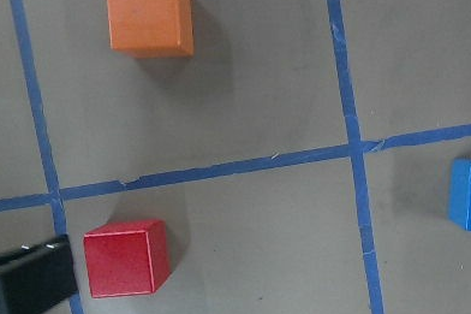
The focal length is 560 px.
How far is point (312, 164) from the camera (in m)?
0.442
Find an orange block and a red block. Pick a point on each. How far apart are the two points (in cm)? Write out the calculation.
Orange block: pixel (149, 5), depth ≈ 38.0 cm
Red block: pixel (127, 258), depth ≈ 40.6 cm
Difference across the image ≈ 17.5 cm
Depth difference = 40.6 - 38.0 = 2.6 cm
Straight-line distance = √(difference across the image² + depth difference²) = √(17.5² + 2.6²) = 17.7 cm
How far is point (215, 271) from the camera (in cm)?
45.7
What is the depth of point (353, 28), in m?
0.426
